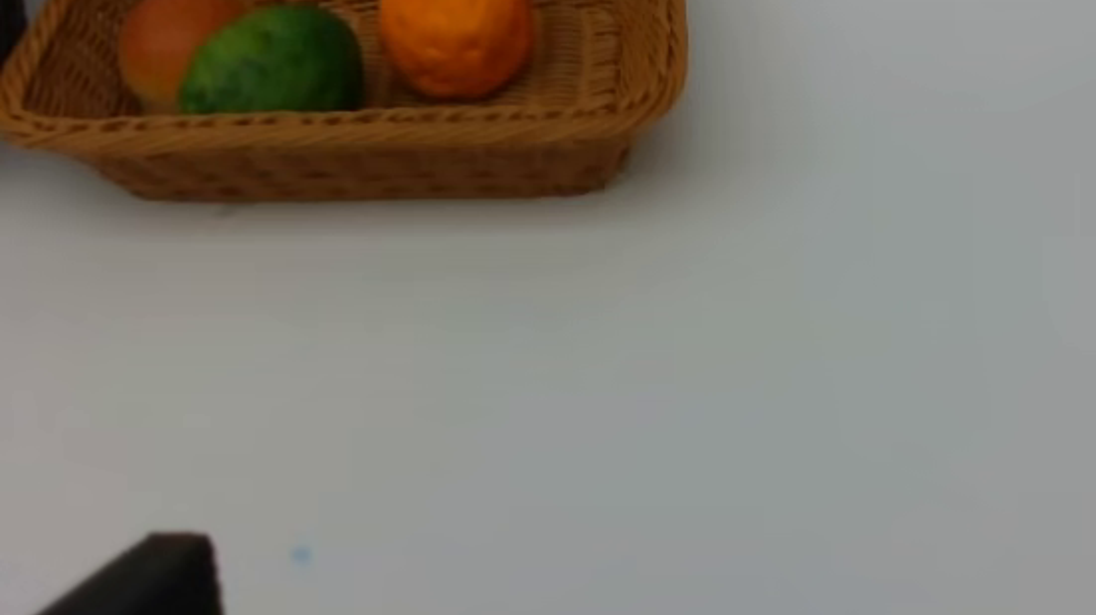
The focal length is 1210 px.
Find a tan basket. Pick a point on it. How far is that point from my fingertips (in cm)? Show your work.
Where the fingertips would meet: pixel (666, 572), depth: about 12.0 cm
Tan basket: pixel (380, 150), depth: about 50.8 cm
Forward = object depth - fingertip depth = 50.8 - 12.0 = 38.8 cm
Right of the fingertips: about -11.2 cm
Down from the fingertips: about -8.0 cm
Total distance = sqrt(forward^2 + right^2 + down^2) = sqrt(38.8^2 + (-11.2)^2 + (-8.0)^2) = 41.2 cm
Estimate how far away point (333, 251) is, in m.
0.533
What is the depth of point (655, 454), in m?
0.452
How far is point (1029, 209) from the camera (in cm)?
53.4
